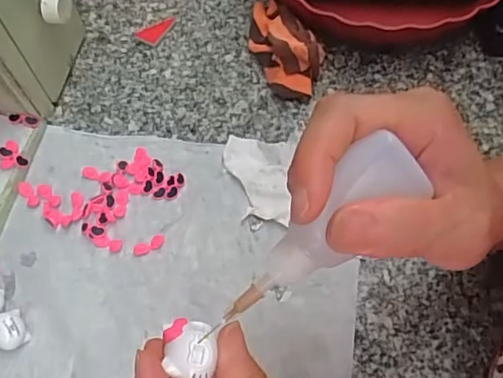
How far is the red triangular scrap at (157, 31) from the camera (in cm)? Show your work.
Opposite edges: (135, 38), (175, 20)
Actual span ≈ 4.1 cm
Apparent span = sqrt((175 - 135)^2 + (38 - 20)^2) = 44 px
Focal length ≈ 520 px
Depth = focal length * actual span / apparent span = 520 * 4.1 / 44 = 48.5 cm
